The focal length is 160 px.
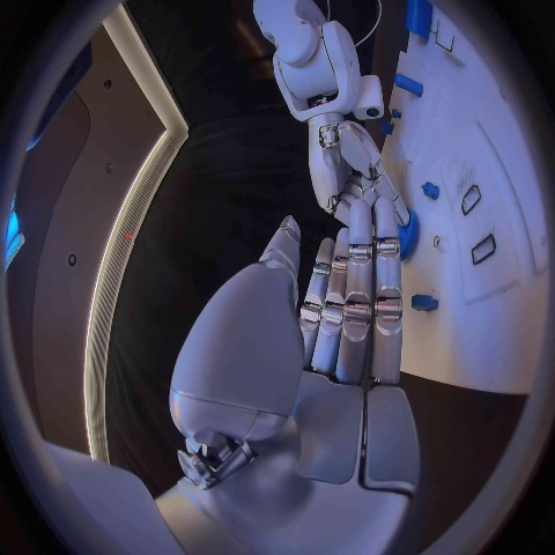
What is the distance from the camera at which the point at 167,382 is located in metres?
0.658

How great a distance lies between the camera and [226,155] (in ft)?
2.723

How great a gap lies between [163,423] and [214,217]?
37.89 inches

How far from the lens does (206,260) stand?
28.78 inches

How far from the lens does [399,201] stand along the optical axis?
151mm

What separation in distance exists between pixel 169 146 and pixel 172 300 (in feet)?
3.263

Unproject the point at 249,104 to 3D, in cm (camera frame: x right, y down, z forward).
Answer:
(-21.9, -97.3, 83.3)

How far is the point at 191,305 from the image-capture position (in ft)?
2.321

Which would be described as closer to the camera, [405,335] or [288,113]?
[405,335]

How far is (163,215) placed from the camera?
853mm

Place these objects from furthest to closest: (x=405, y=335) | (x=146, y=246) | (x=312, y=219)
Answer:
(x=146, y=246), (x=312, y=219), (x=405, y=335)

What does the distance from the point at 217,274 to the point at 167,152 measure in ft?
3.298

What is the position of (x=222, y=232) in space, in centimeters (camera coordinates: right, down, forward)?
(-28.7, -17.8, 73.8)

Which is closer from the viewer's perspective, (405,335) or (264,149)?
(405,335)

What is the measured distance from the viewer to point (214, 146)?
871 millimetres

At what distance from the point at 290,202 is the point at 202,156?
2.338 ft

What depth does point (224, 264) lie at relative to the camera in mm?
709

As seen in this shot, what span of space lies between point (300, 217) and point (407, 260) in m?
0.542

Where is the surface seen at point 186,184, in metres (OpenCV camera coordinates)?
(-0.615, -0.491, 0.856)

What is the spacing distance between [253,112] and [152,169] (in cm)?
83.3

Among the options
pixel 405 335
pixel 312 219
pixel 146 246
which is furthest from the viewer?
pixel 146 246

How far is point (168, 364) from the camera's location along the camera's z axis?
0.677m

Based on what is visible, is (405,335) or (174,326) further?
(174,326)
